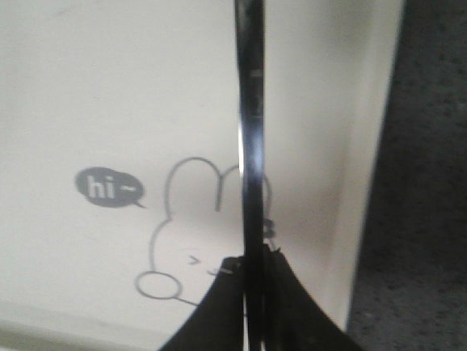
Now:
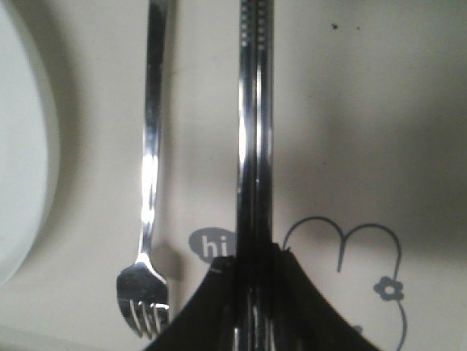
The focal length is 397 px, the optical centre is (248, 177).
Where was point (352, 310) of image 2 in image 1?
[228, 250]
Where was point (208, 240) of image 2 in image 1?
[95, 180]
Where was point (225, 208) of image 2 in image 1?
[111, 147]
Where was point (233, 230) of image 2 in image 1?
[118, 170]
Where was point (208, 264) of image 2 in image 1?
[93, 205]
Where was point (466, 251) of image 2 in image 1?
[325, 190]
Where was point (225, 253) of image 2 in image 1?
[110, 194]
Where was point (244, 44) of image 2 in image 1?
moved
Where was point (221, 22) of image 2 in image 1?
out of view
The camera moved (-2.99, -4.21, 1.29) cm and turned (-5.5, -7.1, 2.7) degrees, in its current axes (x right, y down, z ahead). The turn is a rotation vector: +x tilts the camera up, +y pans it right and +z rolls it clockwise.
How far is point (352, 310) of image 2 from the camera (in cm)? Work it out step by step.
In image 1: (228, 250)
Lens distortion: small
Corrected for the turn = (228, 250) rotated by (5.5, 7.1, -2.7) degrees = (280, 211)
Parallax in y = 211 - 310 = -99 px
Pixels from centre = 211 - 177 = 34 px
Depth = (focal length × move down - pixels from centre × move ahead) / parallax = (397 × (-4.21) - 34 × 1.29) / (-99) = (-1671.37 - 43.86) / (-99) = -1715.23 / (-99) = 17.3 cm
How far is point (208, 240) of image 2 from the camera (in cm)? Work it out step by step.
In image 1: (95, 180)
Lens distortion: small
Corrected for the turn = (95, 180) rotated by (5.5, 7.1, -2.7) degrees = (148, 148)
Parallax in y = 148 - 240 = -92 px
Pixels from centre = 148 - 177 = -29 px
Depth = (focal length × move down - pixels from centre × move ahead) / parallax = (397 × (-4.21) - (-29) × 1.29) / (-92) = (-1671.37 - (-37.41)) / (-92) = -1633.96 / (-92) = 17.8 cm
